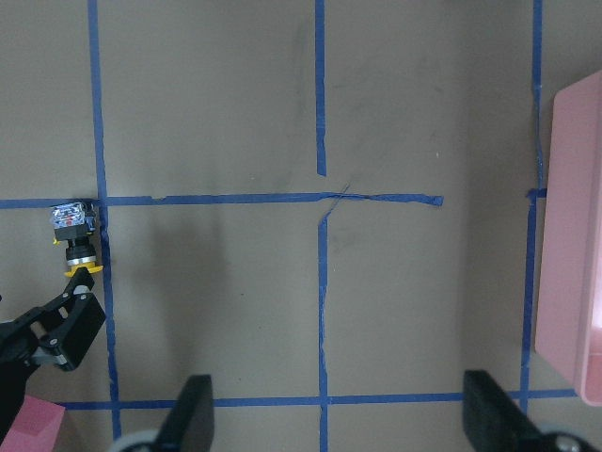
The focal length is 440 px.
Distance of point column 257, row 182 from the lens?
About 0.482 meters.
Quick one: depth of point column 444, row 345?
About 0.507 meters.
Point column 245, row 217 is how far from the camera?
About 0.486 meters.
